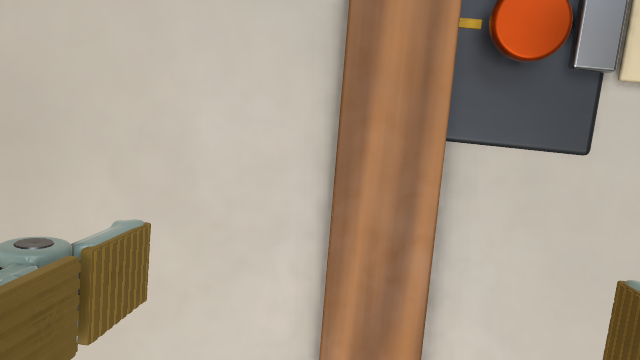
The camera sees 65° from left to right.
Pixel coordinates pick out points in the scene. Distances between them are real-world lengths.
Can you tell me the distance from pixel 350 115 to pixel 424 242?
124 mm

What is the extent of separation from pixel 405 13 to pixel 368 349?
0.946ft

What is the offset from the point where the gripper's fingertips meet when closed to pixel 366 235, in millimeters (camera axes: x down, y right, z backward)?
(5, 20, -239)

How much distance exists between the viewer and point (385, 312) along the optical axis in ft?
1.442

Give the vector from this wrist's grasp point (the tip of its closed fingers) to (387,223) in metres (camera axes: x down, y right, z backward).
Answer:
(-0.005, 0.038, -0.235)

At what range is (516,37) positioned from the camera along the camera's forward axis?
385 mm

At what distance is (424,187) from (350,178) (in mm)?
62

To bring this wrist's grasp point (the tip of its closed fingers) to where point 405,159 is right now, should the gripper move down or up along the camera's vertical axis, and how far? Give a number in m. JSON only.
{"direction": "up", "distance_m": 0.059}

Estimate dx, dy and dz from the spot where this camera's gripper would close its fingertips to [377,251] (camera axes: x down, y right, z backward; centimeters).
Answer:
(1.9, 3.0, -23.9)

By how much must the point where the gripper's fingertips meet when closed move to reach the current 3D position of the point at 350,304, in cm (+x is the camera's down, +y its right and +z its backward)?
(6.7, 0.7, -24.8)

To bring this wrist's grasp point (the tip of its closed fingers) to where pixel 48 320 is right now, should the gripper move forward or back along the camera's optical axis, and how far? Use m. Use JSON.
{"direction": "back", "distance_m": 0.056}

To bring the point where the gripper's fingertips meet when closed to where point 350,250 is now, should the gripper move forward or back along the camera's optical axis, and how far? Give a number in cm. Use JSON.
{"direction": "forward", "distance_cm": 24.2}

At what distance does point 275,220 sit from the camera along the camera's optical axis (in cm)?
45.8

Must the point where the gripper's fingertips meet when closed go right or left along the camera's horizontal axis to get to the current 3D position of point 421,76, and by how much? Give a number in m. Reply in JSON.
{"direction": "right", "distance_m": 0.063}

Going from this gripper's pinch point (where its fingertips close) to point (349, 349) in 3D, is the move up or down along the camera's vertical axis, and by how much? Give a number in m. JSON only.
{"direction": "down", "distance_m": 0.109}

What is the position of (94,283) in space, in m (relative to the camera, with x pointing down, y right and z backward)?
(0.033, -0.072, -0.161)

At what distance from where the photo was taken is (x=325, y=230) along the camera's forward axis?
45.6cm

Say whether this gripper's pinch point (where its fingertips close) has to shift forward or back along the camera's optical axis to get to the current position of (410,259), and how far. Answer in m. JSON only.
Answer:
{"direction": "forward", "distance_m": 0.236}

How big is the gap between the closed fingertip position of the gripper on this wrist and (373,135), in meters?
0.242

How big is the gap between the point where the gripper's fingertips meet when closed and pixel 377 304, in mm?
256
